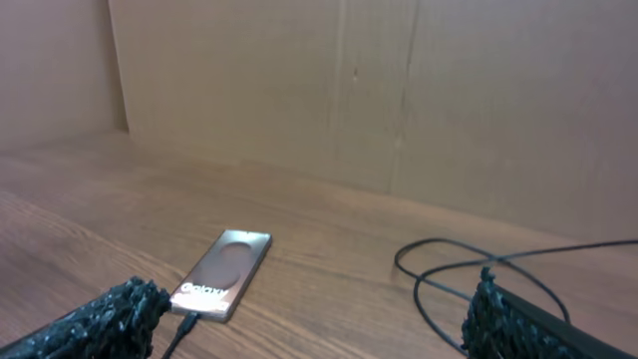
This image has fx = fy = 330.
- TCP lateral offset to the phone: 13cm left.
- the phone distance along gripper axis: 21cm.
